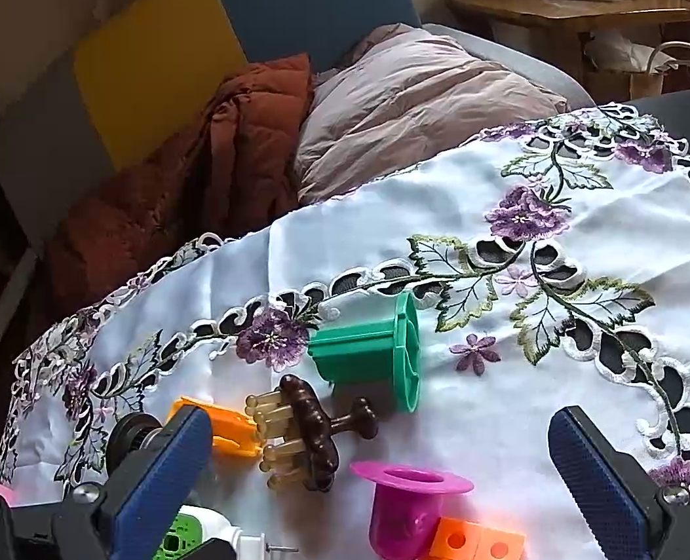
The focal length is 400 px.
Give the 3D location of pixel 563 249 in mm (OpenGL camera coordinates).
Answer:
(150, 22, -248)

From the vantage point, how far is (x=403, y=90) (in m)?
0.476

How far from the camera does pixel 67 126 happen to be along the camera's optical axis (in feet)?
2.401

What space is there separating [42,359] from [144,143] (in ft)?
1.846

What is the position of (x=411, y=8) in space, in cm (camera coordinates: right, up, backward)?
(12.9, 58.8, -71.7)

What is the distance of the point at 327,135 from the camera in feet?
1.735

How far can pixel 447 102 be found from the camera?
0.446 meters

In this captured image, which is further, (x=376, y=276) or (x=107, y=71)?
(x=107, y=71)

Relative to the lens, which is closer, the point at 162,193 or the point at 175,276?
the point at 175,276

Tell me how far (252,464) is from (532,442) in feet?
0.531

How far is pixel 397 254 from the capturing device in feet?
0.994

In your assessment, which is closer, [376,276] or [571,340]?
[571,340]

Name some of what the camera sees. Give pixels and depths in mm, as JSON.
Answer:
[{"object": "green flanged holder", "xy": [375, 351], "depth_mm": 213}, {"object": "brown studded massager", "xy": [311, 436], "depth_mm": 174}, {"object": "orange clip", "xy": [226, 428], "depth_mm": 226}, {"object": "flared brim", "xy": [451, 483], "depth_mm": 153}, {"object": "embroidered white cloth", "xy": [611, 388], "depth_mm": 176}, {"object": "pale pillow", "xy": [416, 99], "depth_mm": 466}]

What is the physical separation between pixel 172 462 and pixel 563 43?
2.849 feet

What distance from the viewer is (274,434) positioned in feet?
0.596

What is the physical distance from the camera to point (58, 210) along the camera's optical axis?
2.691ft

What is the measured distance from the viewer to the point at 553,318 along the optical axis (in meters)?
0.218

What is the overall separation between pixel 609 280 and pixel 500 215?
101 millimetres
